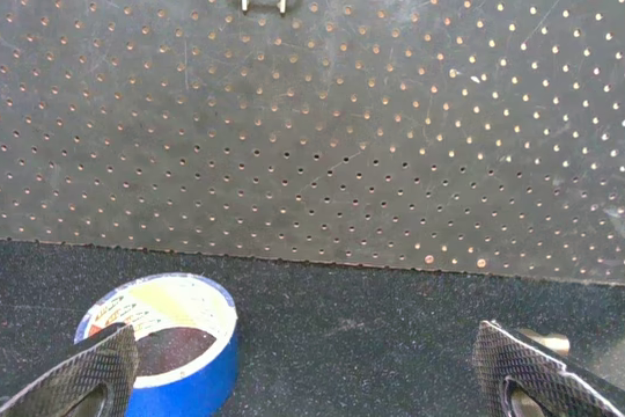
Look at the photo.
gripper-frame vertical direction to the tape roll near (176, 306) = Down
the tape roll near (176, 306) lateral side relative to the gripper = Left
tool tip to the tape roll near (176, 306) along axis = 5 inches
